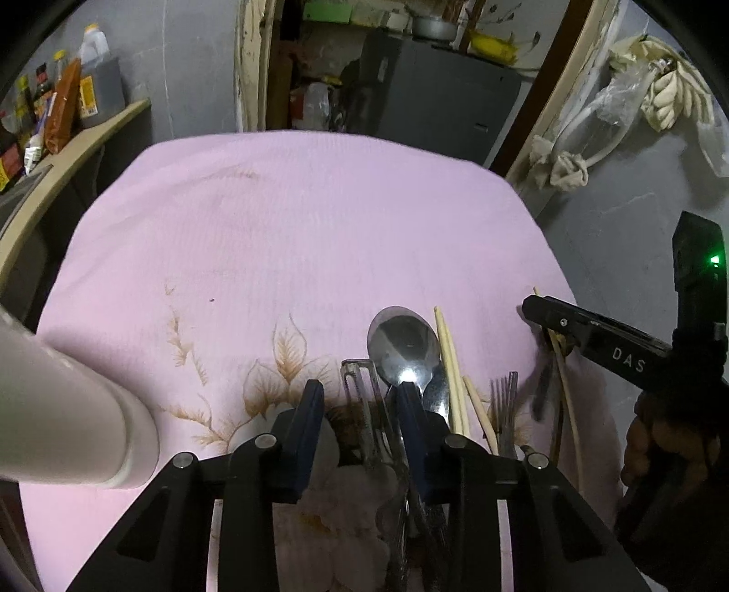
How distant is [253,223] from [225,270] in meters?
0.041

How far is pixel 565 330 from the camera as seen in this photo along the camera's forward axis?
14.6 cm

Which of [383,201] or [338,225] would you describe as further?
[383,201]

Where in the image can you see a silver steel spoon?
[403,346]

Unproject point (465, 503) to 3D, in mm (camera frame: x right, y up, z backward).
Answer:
(24, -42, -50)

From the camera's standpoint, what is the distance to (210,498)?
0.061 metres

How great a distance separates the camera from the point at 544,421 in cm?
14.9

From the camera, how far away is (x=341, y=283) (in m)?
0.166

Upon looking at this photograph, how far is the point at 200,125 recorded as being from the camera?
0.421 m

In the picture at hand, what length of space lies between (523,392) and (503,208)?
0.668ft

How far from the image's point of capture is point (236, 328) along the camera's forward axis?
0.455 feet

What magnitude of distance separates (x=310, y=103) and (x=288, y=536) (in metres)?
1.542

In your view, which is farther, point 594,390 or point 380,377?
point 594,390

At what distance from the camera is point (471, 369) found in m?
0.157

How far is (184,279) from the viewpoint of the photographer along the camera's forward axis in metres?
0.142

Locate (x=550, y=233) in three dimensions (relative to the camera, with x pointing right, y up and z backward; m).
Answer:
(0.569, 0.250, -0.672)

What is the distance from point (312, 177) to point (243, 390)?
0.169 meters

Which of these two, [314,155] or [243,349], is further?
[314,155]
